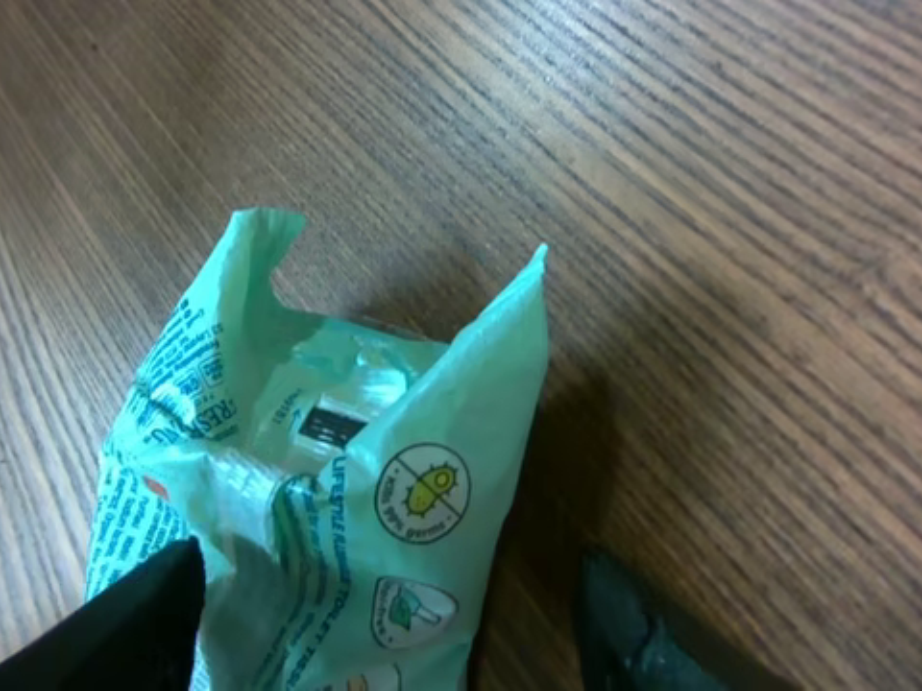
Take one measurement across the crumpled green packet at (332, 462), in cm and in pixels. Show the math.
Real size ≈ 6.0 cm
Opposite edges: (113, 432), (516, 488)
Size in the image = √((516 - 113)² + (488 - 432)²) = 407 px
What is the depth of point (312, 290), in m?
0.135
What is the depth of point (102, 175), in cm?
17.3
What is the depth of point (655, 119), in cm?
10.6
